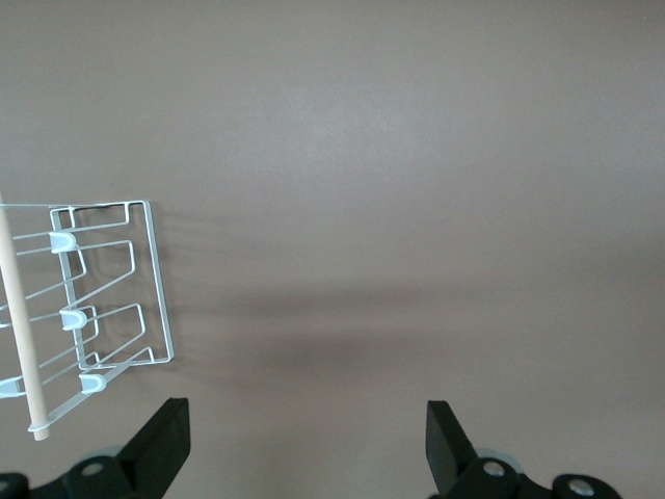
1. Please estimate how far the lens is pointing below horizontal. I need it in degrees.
Roughly 82°
